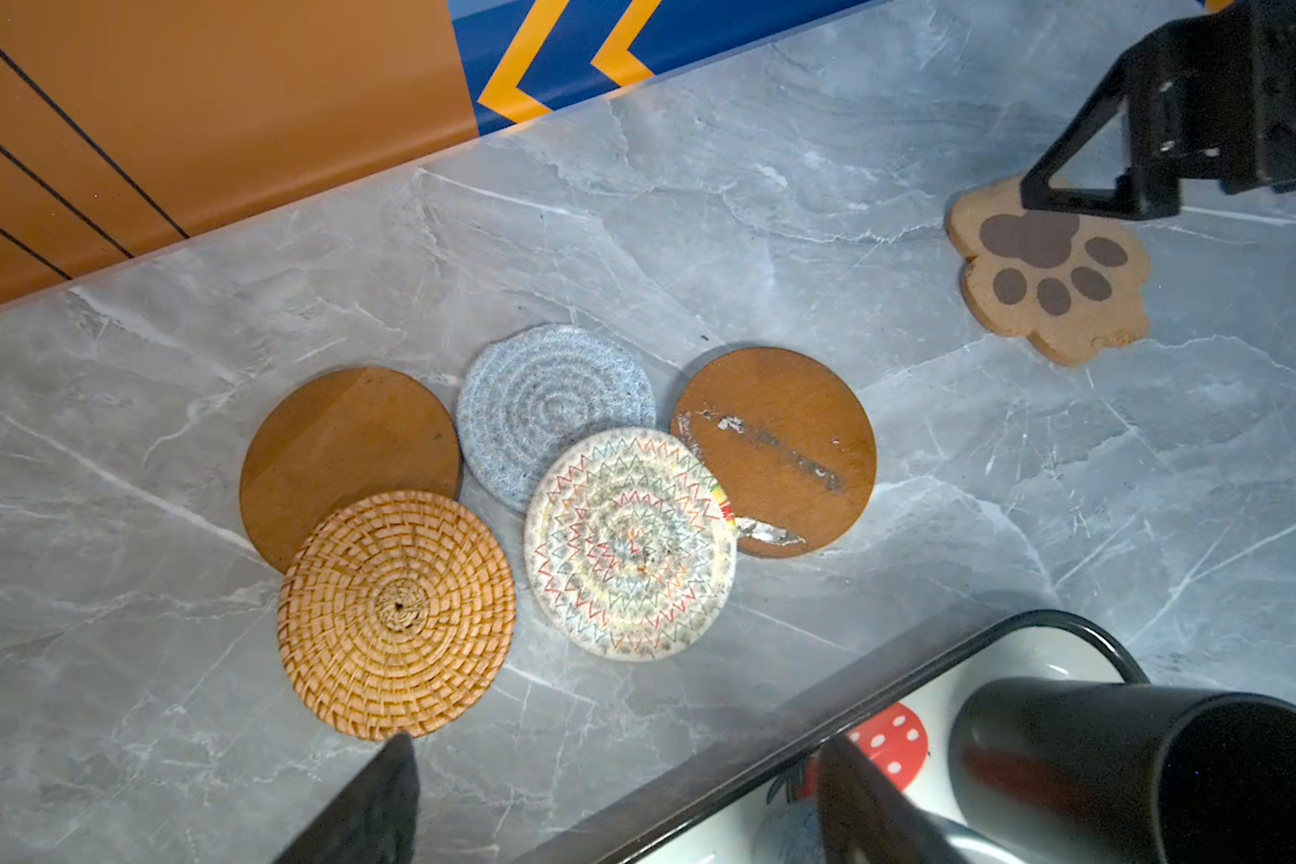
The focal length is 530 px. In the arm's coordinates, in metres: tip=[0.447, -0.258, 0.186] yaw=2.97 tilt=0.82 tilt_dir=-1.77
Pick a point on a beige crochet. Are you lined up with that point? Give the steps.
Beige crochet: at (631, 542)
Going straight down, the gripper lands at: (605, 710)
Offset right in the picture ≈ 0.013 m
Offset up in the picture ≈ 0.074 m
Picture right, in the arm's axes = (cos(yaw), sin(yaw)) = (cos(2.97), sin(2.97)) = (-0.985, 0.171)
Picture up, in the arm's axes = (-sin(yaw), cos(yaw)) = (-0.171, -0.985)
Move = offset right · picture right + offset up · picture up = 0.013 · (-0.985, 0.171) + 0.074 · (-0.171, -0.985) = (-0.025, -0.071) m
New position = tip + move = (0.447, -0.258) + (-0.025, -0.071) = (0.422, -0.329) m
Distance to move = √((-0.025)² + (-0.071)²) = 0.075 m
Lined up (within 0.02 m)? 0.075 ≥ 0.02, so no
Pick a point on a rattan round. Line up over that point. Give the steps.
Rattan round: at (398, 610)
Going straight down, the gripper lands at: (605, 710)
Offset right in the picture ≈ -0.100 m
Offset up in the picture ≈ 0.043 m
Picture right, in the arm's axes = (cos(yaw), sin(yaw)) = (cos(2.97), sin(2.97)) = (-0.985, 0.171)
Picture up, in the arm's axes = (-sin(yaw), cos(yaw)) = (-0.171, -0.985)
Move = offset right · picture right + offset up · picture up = -0.100 · (-0.985, 0.171) + 0.043 · (-0.171, -0.985) = (0.091, -0.059) m
New position = tip + move = (0.447, -0.258) + (0.091, -0.059) = (0.538, -0.317) m
Distance to move = √(0.091² + (-0.059)²) = 0.108 m
Lined up already (within 0.02 m)? 0.108 ≥ 0.02, so no
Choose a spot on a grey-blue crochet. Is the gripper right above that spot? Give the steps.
Grey-blue crochet: at (552, 401)
Going straight down, the gripper lands at: (605, 710)
Offset right in the picture ≈ -0.030 m
Offset up in the picture ≈ 0.147 m
Picture right, in the arm's axes = (cos(yaw), sin(yaw)) = (cos(2.97), sin(2.97)) = (-0.985, 0.171)
Picture up, in the arm's axes = (-sin(yaw), cos(yaw)) = (-0.171, -0.985)
Move = offset right · picture right + offset up · picture up = -0.030 · (-0.985, 0.171) + 0.147 · (-0.171, -0.985) = (0.004, -0.150) m
New position = tip + move = (0.447, -0.258) + (0.004, -0.150) = (0.451, -0.408) m
Distance to move = √(0.004² + (-0.150)²) = 0.150 m
Lined up (within 0.02 m)? 0.150 ≥ 0.02, so no
